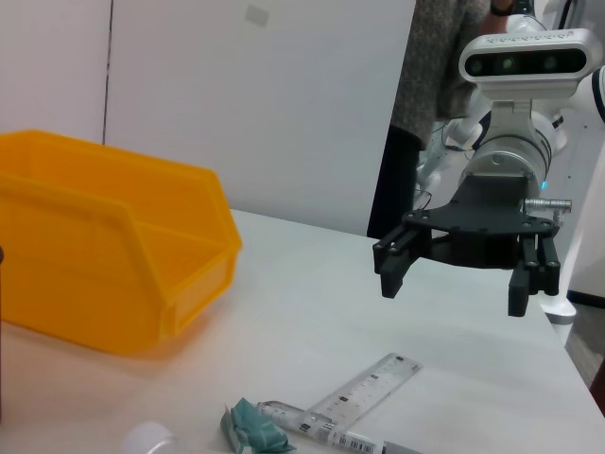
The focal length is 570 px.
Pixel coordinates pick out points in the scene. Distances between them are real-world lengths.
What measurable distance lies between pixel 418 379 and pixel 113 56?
2.021ft

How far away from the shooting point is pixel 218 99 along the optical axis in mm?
810

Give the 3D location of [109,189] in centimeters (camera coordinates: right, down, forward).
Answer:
(-16.5, -3.5, 51.2)

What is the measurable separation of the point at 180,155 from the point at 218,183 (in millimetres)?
363

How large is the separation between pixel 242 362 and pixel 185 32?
1.719 feet

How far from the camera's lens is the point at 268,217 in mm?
804

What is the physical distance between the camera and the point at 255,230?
0.738 m

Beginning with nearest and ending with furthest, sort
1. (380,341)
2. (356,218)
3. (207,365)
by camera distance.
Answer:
(207,365)
(380,341)
(356,218)

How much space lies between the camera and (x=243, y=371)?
0.428 metres

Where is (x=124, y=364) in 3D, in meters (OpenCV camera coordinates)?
(-0.122, 0.096, 0.411)

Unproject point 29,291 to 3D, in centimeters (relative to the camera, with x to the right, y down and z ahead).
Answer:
(-19.1, 4.5, 41.6)

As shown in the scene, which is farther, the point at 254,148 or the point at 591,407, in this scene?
the point at 254,148

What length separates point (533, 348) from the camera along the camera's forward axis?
1.786 ft

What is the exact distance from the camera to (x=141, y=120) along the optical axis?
2.730 feet

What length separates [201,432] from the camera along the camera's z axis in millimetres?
356

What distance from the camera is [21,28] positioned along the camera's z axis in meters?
0.612

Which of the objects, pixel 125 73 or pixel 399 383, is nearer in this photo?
pixel 399 383

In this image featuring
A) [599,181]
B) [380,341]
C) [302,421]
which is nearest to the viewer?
[302,421]

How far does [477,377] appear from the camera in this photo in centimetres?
47.5

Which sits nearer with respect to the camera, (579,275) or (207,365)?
(207,365)

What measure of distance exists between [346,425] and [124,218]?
0.647ft

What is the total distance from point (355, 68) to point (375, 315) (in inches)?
14.69

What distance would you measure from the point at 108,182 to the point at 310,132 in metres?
0.363
